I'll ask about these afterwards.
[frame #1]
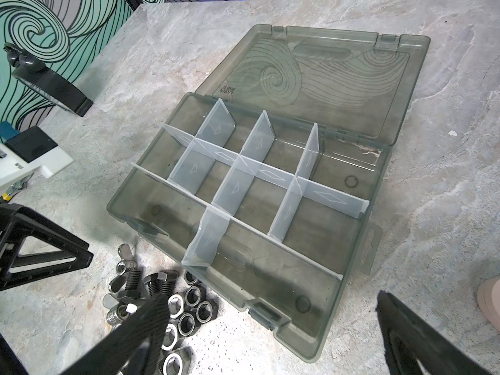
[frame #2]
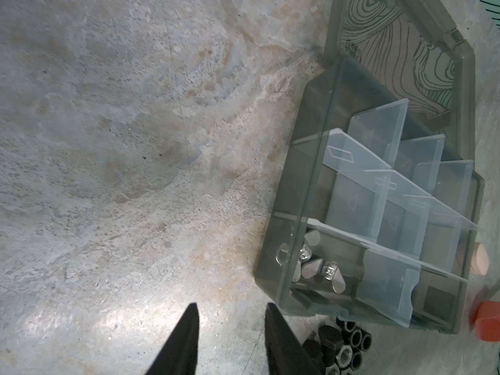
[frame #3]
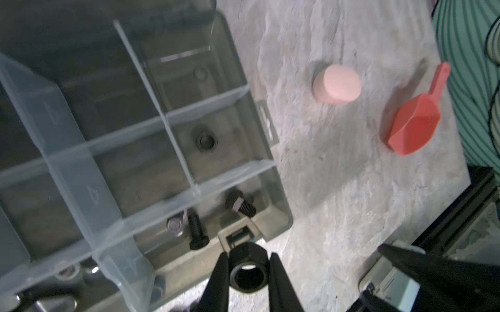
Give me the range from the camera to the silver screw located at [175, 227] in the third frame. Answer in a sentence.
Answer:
That's 0.152 m.
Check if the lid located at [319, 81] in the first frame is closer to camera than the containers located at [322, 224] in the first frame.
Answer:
No
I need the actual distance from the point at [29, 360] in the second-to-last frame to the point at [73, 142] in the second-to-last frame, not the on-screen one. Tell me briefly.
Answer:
Looks like 0.131 m.
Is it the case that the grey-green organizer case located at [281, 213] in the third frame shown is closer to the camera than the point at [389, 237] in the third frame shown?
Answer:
Yes
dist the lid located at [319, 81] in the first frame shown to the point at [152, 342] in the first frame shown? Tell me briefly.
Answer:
Roughly 0.347 m.
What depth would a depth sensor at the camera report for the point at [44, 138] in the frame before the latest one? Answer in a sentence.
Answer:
The depth is 0.121 m.
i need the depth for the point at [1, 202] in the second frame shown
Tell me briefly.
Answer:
Around 0.111 m.
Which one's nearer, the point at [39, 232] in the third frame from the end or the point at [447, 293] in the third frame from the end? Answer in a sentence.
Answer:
The point at [447, 293] in the third frame from the end is closer to the camera.
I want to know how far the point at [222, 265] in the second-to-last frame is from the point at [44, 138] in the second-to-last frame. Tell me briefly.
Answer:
About 0.151 m.
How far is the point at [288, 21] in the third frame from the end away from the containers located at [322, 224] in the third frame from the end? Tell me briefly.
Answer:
Roughly 0.380 m.
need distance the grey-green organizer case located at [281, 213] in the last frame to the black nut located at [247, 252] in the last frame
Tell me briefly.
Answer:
Looks like 0.108 m.
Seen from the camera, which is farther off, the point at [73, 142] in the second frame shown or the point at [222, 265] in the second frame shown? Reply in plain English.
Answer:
Looks like the point at [222, 265] in the second frame shown.
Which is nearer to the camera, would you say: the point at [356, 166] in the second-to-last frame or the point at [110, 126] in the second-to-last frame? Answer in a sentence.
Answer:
The closer one is the point at [110, 126] in the second-to-last frame.
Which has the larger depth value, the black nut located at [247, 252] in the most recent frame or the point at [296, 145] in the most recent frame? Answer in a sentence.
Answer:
I think the point at [296, 145] in the most recent frame.
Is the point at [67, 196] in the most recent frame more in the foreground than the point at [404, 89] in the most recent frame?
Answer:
Yes
